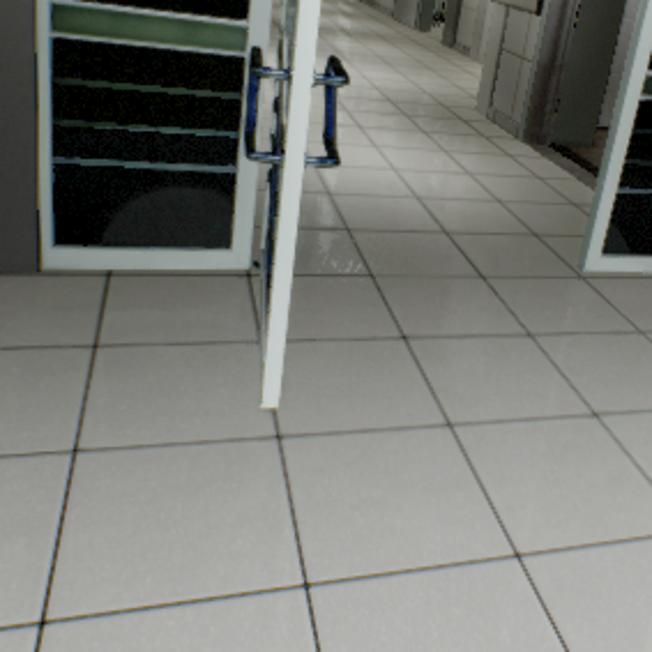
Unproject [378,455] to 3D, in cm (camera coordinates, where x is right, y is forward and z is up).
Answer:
(16, 210, -34)

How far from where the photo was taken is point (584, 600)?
1.71 meters

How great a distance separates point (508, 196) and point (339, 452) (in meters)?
2.60

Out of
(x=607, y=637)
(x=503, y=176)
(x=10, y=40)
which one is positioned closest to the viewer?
(x=607, y=637)

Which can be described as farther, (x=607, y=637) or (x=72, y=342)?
(x=72, y=342)

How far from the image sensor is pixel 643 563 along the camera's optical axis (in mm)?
1814

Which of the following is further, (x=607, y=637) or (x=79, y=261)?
(x=79, y=261)

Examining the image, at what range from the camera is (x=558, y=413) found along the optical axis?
2330 mm

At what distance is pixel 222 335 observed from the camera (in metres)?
2.58

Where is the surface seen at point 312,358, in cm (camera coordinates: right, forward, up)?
(-3, 250, -9)

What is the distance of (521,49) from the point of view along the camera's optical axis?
214 inches

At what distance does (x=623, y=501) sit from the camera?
2.00 meters

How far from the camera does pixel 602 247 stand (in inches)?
130

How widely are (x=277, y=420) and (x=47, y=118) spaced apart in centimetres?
133

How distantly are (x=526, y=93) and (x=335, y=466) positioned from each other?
4210mm

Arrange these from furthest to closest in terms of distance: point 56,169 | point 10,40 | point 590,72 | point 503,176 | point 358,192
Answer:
point 590,72
point 503,176
point 358,192
point 56,169
point 10,40

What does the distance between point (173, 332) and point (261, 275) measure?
0.40 metres

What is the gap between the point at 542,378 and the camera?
2497 millimetres

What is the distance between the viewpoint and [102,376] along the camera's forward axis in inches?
91.7

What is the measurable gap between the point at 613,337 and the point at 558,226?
1211 mm

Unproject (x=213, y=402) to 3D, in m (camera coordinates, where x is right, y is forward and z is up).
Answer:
(-0.30, 2.26, -0.20)

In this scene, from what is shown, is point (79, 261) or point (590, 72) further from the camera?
point (590, 72)

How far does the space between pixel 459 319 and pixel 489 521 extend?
1.05 metres
